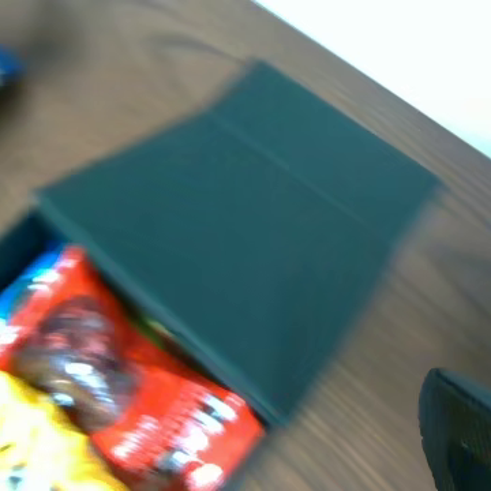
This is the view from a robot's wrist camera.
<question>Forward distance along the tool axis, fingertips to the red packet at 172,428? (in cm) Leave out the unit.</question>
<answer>10.9</answer>
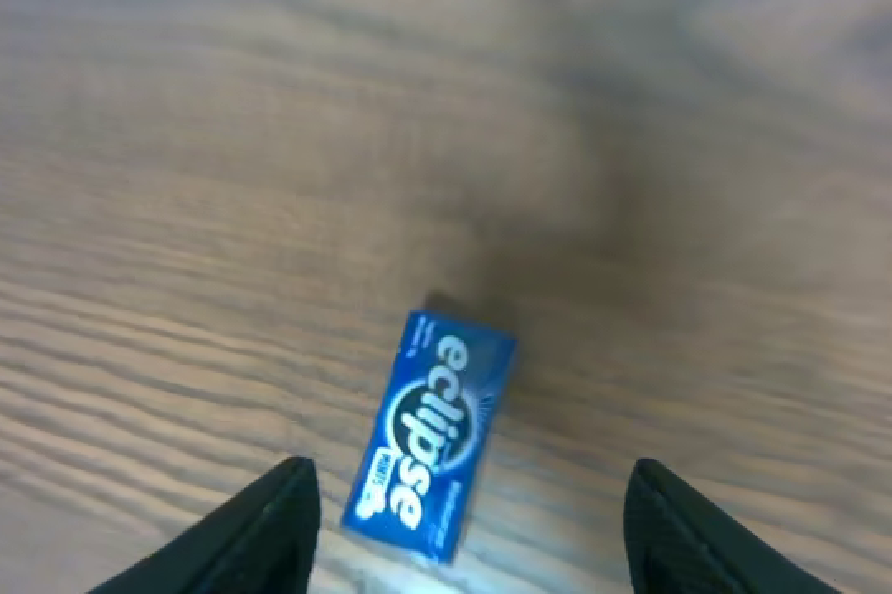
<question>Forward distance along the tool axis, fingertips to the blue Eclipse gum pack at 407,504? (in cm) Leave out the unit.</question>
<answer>5.5</answer>
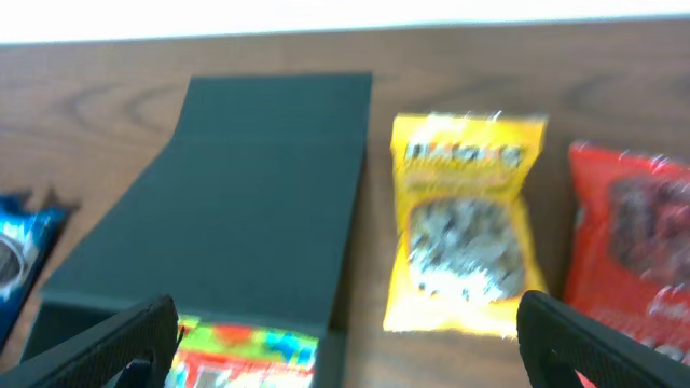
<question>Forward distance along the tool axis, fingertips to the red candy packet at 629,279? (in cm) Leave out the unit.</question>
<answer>10.8</answer>
